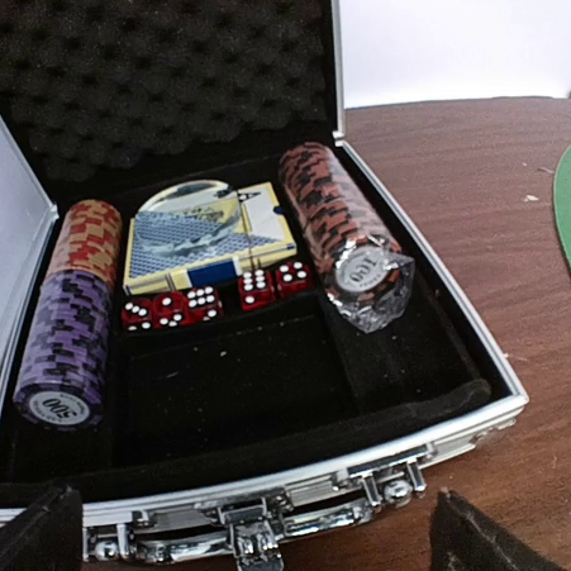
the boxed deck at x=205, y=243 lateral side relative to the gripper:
Left
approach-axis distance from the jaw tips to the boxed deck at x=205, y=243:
15 cm
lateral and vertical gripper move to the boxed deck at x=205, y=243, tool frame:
3 cm to the left; 2 cm up
